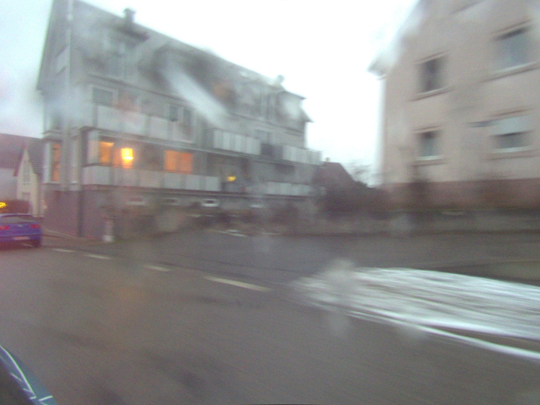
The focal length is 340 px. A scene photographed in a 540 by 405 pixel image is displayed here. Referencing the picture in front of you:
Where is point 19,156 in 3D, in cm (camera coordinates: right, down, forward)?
(-2497, -443, 3482)

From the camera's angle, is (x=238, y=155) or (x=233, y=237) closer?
(x=233, y=237)

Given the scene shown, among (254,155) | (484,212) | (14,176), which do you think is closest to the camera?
(484,212)

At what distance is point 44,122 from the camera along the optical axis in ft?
69.1

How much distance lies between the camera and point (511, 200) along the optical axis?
9.46 meters

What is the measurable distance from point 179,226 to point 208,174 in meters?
8.01

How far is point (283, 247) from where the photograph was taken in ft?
34.5

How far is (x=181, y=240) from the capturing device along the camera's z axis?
13605mm

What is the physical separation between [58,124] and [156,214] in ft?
35.8

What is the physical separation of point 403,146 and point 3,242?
16154 mm

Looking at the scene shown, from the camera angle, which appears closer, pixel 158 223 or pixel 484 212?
pixel 484 212

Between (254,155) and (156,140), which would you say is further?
(254,155)

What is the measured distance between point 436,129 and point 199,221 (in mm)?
11271

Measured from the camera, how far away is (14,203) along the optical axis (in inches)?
1218

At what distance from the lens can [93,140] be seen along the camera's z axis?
18.6 metres

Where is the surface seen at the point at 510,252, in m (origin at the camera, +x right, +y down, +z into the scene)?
(4.87, 0.98, 6.61)

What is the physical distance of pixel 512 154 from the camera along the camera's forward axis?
10160 mm

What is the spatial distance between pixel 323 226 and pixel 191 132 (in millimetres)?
14047

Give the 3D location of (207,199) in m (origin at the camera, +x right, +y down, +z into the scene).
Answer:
(-3.92, -0.20, 21.19)

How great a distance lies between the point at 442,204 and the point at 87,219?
16.4m

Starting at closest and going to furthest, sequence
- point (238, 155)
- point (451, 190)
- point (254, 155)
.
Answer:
point (451, 190) < point (238, 155) < point (254, 155)

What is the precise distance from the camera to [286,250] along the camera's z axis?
9.89 m

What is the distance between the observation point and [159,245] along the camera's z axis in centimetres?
1295
